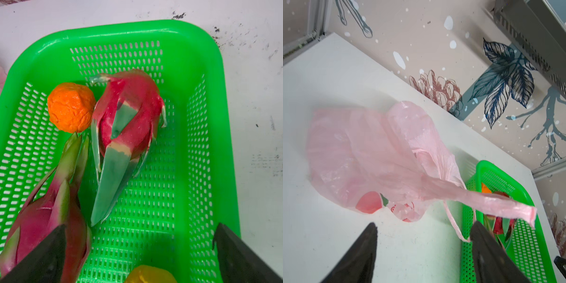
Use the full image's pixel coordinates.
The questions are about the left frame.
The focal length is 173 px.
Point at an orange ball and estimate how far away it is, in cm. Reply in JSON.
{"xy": [71, 106], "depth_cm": 23.4}
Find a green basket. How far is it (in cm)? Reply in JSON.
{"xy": [122, 27], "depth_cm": 22.5}
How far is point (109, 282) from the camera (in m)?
0.218
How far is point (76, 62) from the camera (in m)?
0.264
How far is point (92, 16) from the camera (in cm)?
38.5
